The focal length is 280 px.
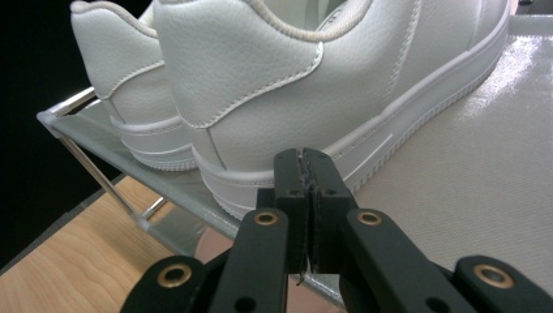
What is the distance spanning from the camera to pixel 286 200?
76mm

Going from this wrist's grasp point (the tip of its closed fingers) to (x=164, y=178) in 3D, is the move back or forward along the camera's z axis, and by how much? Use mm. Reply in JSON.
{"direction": "forward", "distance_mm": 59}

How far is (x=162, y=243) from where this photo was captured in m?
0.369

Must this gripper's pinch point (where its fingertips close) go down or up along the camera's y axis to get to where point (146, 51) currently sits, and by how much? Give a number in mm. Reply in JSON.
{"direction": "up", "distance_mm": 57}

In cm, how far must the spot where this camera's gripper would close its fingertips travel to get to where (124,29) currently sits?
10.4

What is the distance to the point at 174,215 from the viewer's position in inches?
15.63

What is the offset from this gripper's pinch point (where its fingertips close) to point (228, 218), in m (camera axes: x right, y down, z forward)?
(-0.030, 0.022, 0.018)

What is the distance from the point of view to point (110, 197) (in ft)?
1.506

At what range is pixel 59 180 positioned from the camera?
105.5 centimetres

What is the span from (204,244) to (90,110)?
18.1 cm

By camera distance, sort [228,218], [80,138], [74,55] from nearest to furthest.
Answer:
1. [228,218]
2. [80,138]
3. [74,55]

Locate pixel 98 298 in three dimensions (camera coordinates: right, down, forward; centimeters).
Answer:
(-21.1, 16.9, 33.5)

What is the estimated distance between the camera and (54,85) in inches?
35.29

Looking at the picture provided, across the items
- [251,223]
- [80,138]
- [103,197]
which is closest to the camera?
[251,223]

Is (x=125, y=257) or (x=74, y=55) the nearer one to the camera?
(x=125, y=257)

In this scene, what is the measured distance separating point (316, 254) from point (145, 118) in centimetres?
12.1

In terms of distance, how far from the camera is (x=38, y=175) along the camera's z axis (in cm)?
97.8

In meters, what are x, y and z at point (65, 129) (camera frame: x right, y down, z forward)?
(-0.186, -0.023, 0.249)

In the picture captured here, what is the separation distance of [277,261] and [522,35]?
0.875ft

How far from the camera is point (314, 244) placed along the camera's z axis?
79mm

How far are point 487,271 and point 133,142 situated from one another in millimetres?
171

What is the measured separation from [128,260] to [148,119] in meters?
0.288

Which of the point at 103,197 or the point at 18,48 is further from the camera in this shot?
the point at 18,48

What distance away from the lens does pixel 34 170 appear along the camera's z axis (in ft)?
3.147

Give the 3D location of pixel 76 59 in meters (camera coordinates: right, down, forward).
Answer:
(-0.653, -0.317, 0.920)

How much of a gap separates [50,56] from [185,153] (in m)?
0.989

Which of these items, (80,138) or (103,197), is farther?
(103,197)
